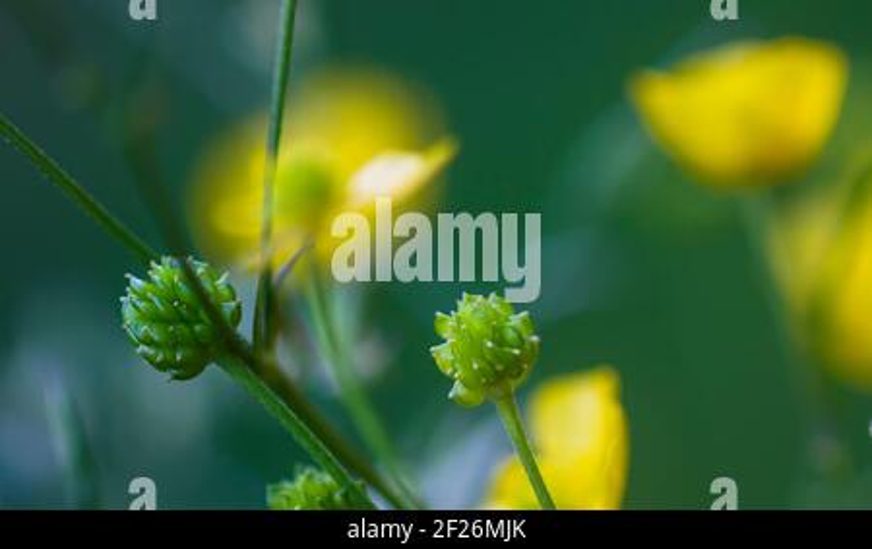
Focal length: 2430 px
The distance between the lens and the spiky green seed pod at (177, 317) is 6.0 inches.
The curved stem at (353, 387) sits 6.9 inches from the camera.
